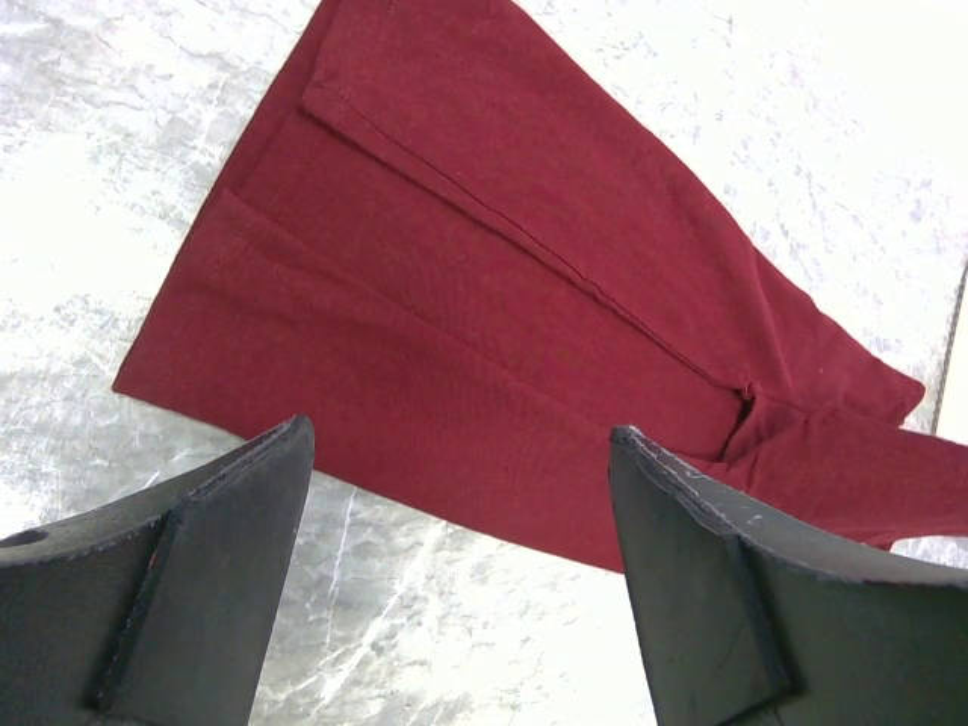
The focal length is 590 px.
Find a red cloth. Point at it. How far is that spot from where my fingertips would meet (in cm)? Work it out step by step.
Where the fingertips would meet: at (458, 437), depth ~ 14.9 cm
Red cloth: at (445, 256), depth ~ 30.2 cm
Ahead = object depth - fingertip depth = 30.2 - 14.9 = 15.3 cm
Right of the fingertips ~ -1.3 cm
Down from the fingertips ~ -7.4 cm
Distance = sqrt(ahead**2 + right**2 + down**2) = sqrt(15.3**2 + (-1.3)**2 + (-7.4)**2) = 17.0 cm
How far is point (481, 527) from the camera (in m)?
0.321
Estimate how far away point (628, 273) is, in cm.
37.0
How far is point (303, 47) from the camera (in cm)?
25.9
